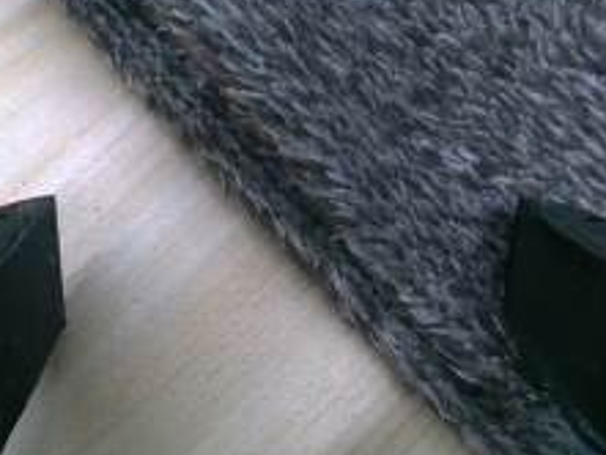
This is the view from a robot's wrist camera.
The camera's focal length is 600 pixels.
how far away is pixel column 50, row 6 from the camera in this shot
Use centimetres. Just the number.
12.1
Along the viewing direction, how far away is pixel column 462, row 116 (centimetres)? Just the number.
10.0
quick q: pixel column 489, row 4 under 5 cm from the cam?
Nope
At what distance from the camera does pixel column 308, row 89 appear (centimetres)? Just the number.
9.1
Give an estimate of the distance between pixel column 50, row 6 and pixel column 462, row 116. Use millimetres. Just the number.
88
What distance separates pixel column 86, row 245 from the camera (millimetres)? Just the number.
106
